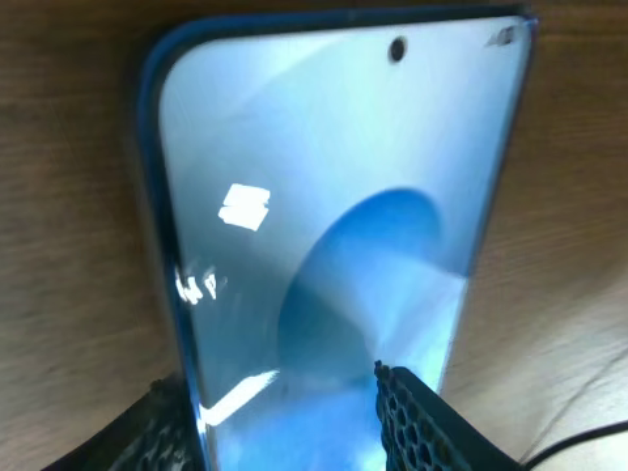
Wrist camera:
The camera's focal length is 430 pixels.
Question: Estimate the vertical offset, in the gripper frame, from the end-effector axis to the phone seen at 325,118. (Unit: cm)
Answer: up by 5.8

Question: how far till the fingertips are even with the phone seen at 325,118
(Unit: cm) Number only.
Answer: 0.7

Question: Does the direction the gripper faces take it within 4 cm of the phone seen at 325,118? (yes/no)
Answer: No.

